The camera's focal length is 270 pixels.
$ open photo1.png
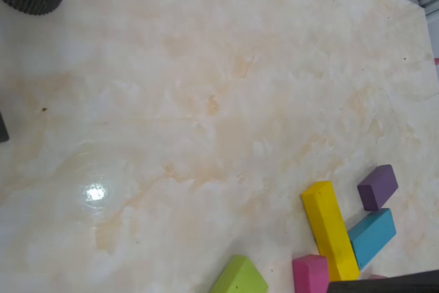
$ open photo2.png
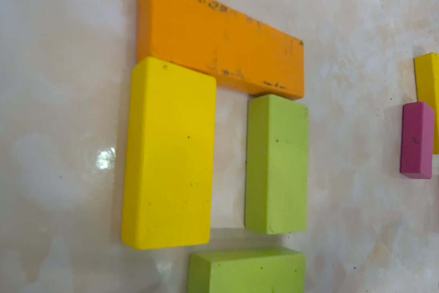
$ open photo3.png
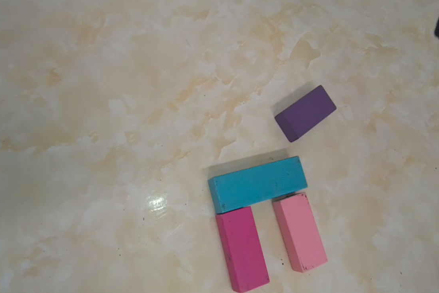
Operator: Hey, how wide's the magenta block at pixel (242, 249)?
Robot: about 3.1 centimetres
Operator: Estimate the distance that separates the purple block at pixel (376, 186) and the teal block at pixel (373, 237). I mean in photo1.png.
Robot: about 5.4 centimetres
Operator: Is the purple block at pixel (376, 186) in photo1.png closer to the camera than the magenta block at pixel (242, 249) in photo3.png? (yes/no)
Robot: no
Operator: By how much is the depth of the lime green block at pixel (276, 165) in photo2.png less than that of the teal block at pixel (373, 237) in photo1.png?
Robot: 15.5 centimetres
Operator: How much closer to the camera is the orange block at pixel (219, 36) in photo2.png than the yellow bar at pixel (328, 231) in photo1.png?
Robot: 13.2 centimetres
